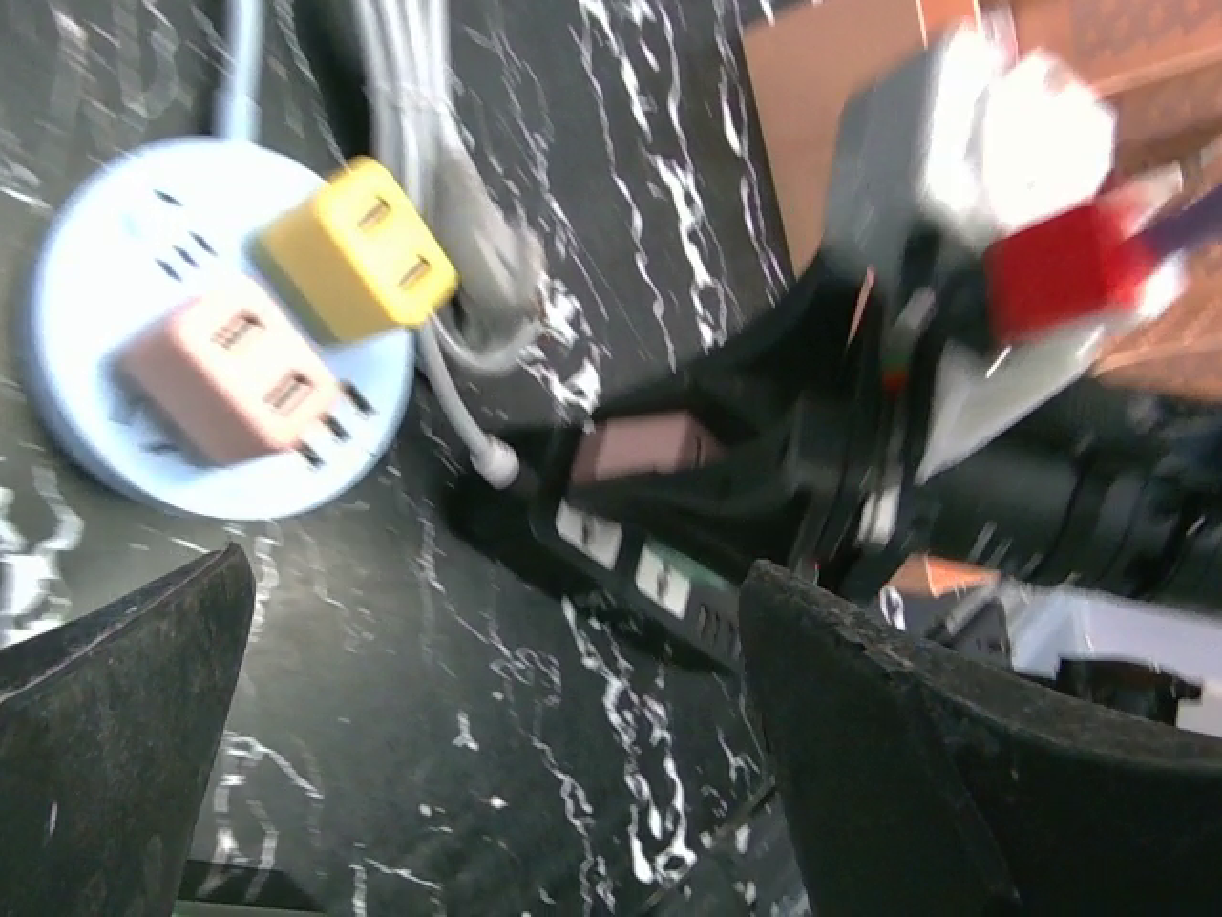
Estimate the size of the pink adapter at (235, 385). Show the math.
Real size ≈ 4.1 cm
Endpoints: (174, 310), (290, 452)
Size in the image = √((290 - 174)² + (452 - 310)²) = 183 px
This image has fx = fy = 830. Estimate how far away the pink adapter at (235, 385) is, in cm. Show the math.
Depth = focal length · real size / size in the image = 830 · 4.1 / 183 = 18.6 cm
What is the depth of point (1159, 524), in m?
0.192
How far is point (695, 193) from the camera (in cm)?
40.6
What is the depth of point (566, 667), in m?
0.353
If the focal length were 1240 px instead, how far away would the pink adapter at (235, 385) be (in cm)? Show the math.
Depth = focal length · real size / size in the image = 1240 · 4.1 / 183 = 27.8 cm
